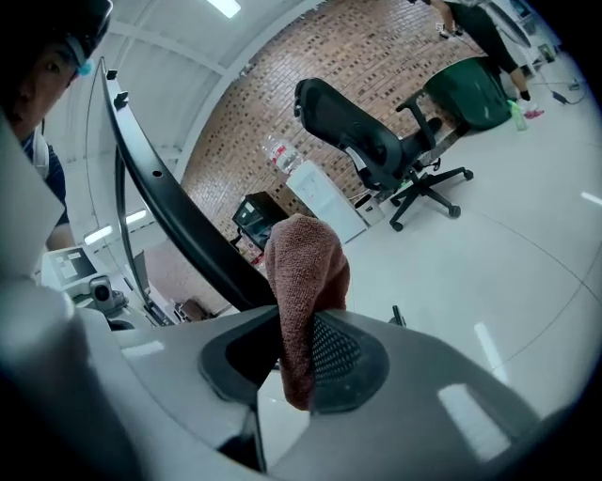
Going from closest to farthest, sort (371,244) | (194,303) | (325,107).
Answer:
(325,107) < (371,244) < (194,303)

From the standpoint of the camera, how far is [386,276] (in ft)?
2.077

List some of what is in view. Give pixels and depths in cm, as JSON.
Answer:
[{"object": "cloth", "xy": [304, 273], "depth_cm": 9.3}, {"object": "office chair", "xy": [376, 151], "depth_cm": 62.1}]

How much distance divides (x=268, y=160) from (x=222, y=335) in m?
1.782

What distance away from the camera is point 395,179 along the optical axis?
61.7cm

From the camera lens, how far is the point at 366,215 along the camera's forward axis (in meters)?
1.100

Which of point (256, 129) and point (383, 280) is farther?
point (256, 129)

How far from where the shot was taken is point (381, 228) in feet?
3.186

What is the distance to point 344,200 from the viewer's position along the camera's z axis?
1.113 meters

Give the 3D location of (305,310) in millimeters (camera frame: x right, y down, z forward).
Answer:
(5, 49, 89)

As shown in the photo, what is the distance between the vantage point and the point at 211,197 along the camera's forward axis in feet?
6.301

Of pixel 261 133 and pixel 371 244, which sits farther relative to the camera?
pixel 261 133

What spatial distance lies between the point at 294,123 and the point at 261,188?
84.2 cm

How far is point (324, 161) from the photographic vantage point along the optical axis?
4.609ft

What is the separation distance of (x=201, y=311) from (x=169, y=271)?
4.961ft

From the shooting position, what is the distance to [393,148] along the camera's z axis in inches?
20.47

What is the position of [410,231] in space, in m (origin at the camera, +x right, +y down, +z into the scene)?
(0.649, -0.030, 0.700)

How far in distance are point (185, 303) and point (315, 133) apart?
4.955 metres
